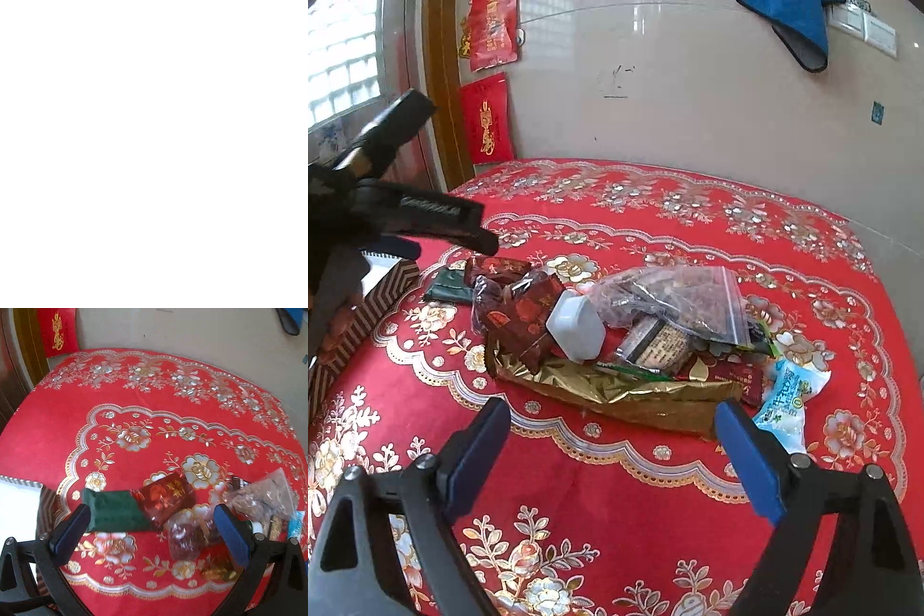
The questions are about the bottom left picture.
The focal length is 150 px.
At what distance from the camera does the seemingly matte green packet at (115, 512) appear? approx. 14.9 cm
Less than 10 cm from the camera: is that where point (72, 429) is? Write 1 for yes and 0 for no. 0
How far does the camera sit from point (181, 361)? approx. 36.0 cm
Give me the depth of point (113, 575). approx. 12.3 cm
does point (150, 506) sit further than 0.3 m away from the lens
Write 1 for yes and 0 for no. 0
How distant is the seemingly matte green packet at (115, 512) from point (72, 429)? approx. 14.5 cm
